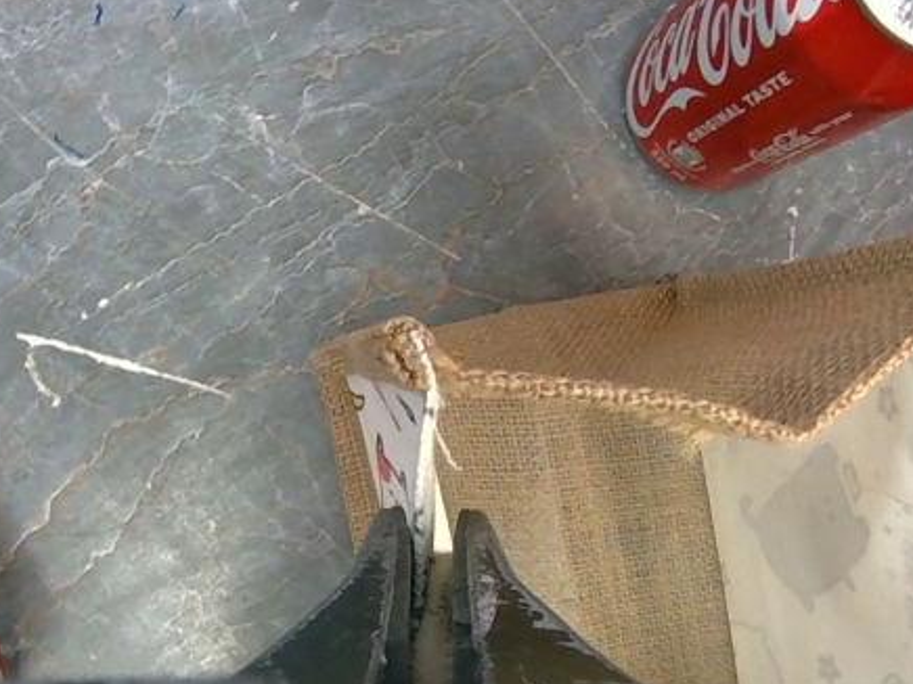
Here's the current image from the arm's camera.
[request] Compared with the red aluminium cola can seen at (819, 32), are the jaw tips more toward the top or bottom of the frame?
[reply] The jaw tips are nearer the bottom of the frame than the red aluminium cola can seen at (819, 32).
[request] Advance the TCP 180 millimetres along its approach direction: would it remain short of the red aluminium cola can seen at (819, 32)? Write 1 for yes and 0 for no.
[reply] 0
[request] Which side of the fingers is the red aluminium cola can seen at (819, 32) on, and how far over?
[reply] Probably 88 millimetres right.
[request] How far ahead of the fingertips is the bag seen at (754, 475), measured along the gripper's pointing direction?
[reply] Estimated 75 millimetres.
